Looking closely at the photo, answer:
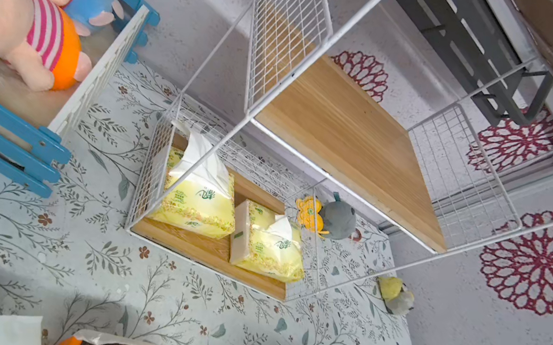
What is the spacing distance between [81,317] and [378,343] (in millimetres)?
600

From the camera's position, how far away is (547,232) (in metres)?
0.822

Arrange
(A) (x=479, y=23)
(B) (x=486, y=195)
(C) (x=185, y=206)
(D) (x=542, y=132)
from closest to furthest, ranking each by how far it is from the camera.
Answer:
(C) (x=185, y=206), (A) (x=479, y=23), (D) (x=542, y=132), (B) (x=486, y=195)

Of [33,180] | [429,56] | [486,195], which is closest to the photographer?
[33,180]

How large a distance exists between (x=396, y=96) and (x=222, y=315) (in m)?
0.531

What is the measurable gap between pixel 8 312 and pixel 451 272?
0.965 metres

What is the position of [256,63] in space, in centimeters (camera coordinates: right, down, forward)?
(-2.2, -9.2, 30.3)

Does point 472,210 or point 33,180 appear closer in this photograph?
point 33,180

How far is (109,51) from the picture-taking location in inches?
14.52

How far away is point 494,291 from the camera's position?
0.825 metres

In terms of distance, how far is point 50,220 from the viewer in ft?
1.022

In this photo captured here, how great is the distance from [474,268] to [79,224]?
90.4 centimetres

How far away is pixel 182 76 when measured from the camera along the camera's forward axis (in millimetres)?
628

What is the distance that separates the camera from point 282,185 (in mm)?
682

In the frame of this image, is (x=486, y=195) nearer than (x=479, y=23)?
No

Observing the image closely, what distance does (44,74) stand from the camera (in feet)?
0.951

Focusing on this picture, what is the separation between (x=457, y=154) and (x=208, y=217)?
0.634 m

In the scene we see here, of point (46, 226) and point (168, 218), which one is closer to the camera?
point (46, 226)

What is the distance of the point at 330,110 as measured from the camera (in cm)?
36.0

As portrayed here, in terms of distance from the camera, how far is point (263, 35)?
1.069ft

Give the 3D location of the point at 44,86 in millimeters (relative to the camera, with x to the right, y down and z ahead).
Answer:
(-238, -85, 292)

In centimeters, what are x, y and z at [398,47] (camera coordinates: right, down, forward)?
(20.1, -20.0, 63.6)

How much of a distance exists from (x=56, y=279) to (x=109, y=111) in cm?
25.2
